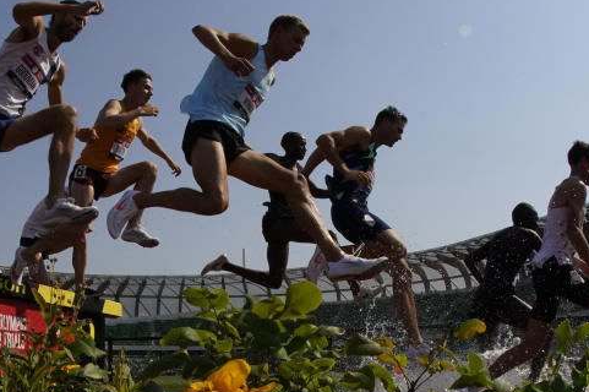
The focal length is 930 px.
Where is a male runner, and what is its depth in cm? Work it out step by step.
Position in the image: (228, 143)
Edge pixels: (218, 31), (333, 278)
Span in the image = sqrt((333 - 218)^2 + (278 - 31)^2) = 272 px
Actual span: about 135.0 cm
Distance = focal length * actual span / span in the image = 930 * 135.0 / 272 = 461.6 cm
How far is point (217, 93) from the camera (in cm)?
459.1
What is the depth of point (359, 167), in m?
5.698
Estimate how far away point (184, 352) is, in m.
2.444
